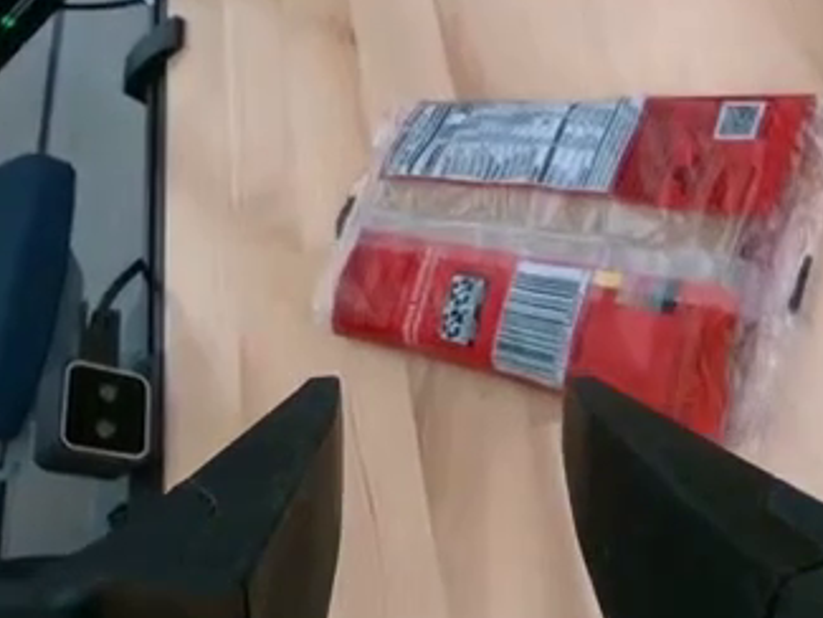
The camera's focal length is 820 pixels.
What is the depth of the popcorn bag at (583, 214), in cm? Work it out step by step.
Physical span ≈ 9.6 cm
Opposite edges: (537, 383), (615, 99)
Span in pixels = √((615 - 537)² + (383 - 99)²) = 295 px
Distance from the camera = focal length · physical span / span in pixels = 820 · 9.6 / 295 = 26.7 cm
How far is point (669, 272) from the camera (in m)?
0.231
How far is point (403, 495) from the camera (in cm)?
28.5
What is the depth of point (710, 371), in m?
0.216
